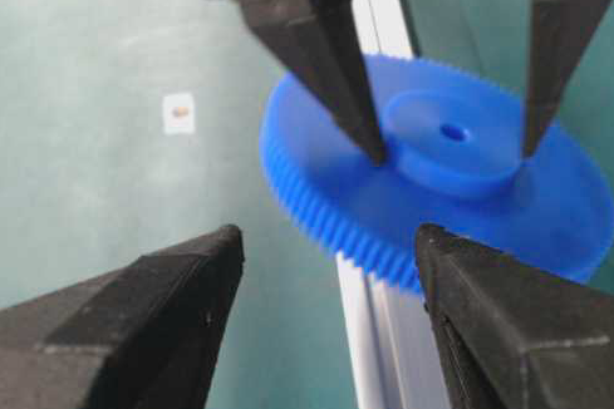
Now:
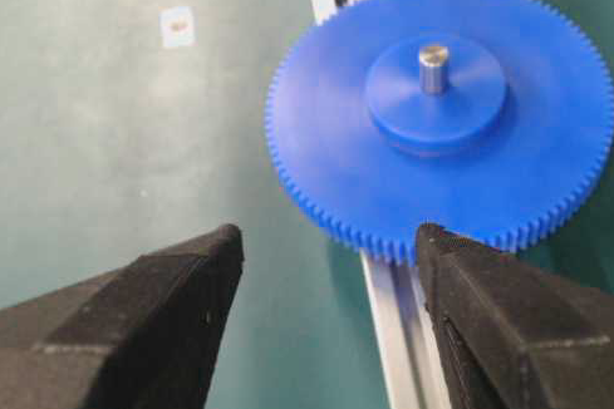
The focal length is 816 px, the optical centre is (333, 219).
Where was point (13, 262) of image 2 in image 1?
hidden
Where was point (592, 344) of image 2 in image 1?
on the gripper
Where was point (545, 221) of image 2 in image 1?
hidden
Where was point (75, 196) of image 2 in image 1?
[68, 279]
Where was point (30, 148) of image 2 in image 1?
[25, 227]
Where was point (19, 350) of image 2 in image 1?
on the gripper
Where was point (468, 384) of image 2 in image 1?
on the gripper
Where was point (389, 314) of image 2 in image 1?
out of view
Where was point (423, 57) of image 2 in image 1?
hidden
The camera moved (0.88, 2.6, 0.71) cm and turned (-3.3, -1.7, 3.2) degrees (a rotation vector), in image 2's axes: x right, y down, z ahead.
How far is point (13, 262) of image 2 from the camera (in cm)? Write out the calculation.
Match in image 1: hidden, so can't triangulate
Estimated depth ≈ 40.1 cm
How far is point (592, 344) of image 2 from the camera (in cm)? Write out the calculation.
Match in image 1: it moves with the camera, so can't triangulate
Estimated depth ≈ 9.2 cm
